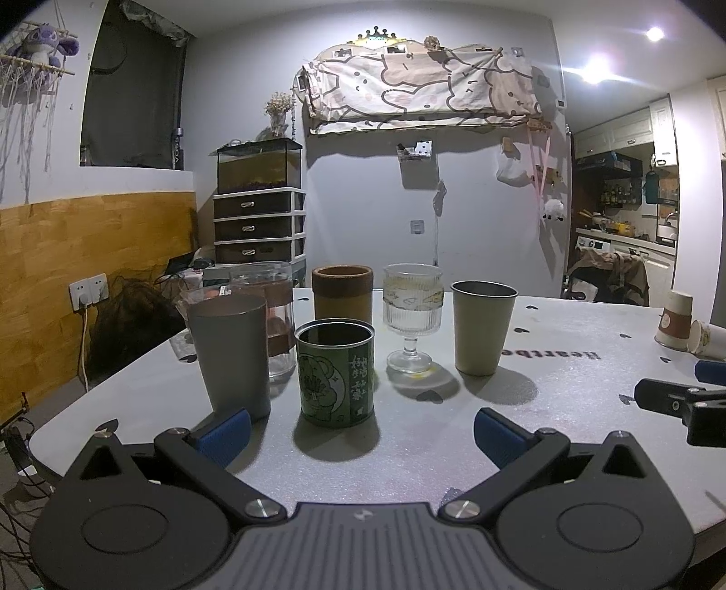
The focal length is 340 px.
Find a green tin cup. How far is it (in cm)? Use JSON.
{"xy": [334, 349], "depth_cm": 28.2}
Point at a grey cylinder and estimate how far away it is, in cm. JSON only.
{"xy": [228, 326], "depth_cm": 26.7}
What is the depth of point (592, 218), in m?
2.714
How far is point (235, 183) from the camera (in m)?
1.167
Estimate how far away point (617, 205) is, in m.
2.576
